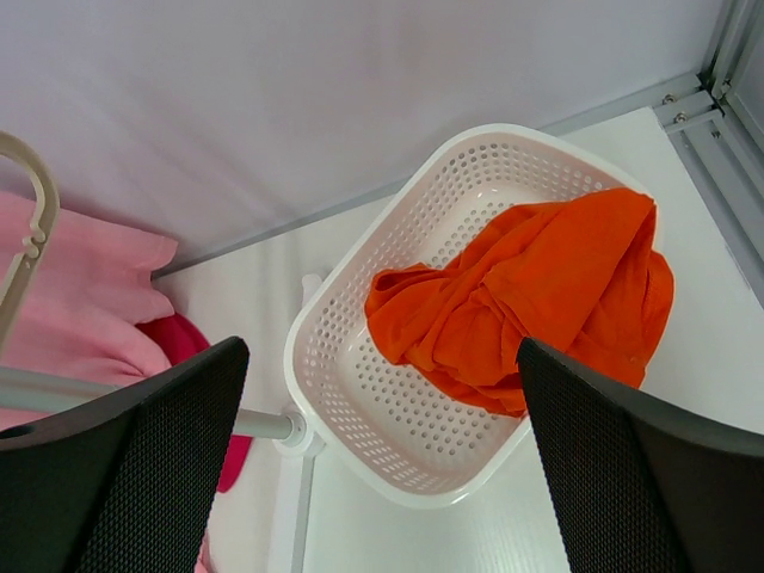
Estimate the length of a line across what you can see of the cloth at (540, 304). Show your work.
Physical size ≈ 26.4 cm
Endpoints: (376, 344), (671, 273)
Apparent size = √((671 − 376)² + (344 − 273)²) = 303 px
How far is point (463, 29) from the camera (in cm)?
43.4
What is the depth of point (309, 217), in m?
0.64
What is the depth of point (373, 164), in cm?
57.5
